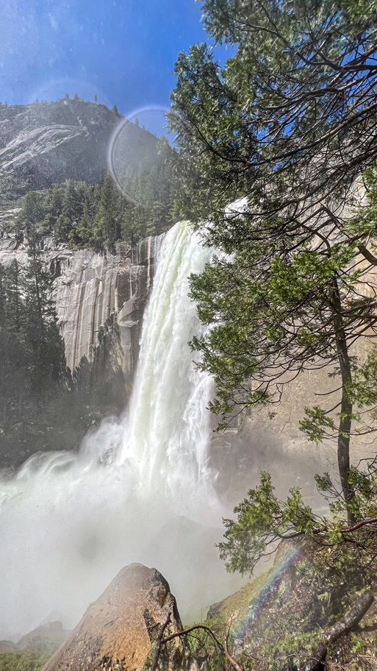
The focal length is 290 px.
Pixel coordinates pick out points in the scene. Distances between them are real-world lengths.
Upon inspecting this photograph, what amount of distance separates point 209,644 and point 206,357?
13.2ft

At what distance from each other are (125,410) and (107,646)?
53.0 feet

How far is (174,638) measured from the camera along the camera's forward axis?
13.5ft

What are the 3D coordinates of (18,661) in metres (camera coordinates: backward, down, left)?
(-6.26, 6.96, 3.64)

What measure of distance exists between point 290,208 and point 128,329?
53.9ft

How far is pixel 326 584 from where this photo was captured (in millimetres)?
4140

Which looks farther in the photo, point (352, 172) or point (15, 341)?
point (15, 341)

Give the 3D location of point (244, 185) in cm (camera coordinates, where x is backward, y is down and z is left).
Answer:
(-445, -229, -85)

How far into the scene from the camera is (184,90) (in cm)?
432

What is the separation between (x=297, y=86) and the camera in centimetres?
416

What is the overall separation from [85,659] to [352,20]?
28.0 ft

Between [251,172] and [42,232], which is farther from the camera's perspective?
[42,232]

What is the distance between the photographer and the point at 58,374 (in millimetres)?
22983

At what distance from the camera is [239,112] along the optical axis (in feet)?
12.4

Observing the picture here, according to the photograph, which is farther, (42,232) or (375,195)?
(42,232)

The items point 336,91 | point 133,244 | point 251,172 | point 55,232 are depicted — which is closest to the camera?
point 336,91

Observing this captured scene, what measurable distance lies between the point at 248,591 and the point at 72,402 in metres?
19.4

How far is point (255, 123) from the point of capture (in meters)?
3.96

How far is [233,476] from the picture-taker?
11.6m

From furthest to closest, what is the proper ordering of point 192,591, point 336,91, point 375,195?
point 192,591 → point 336,91 → point 375,195

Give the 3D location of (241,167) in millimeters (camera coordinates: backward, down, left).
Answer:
(-4178, -2408, -753)

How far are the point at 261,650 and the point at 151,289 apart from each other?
690 inches

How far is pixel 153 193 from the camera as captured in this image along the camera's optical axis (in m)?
26.9
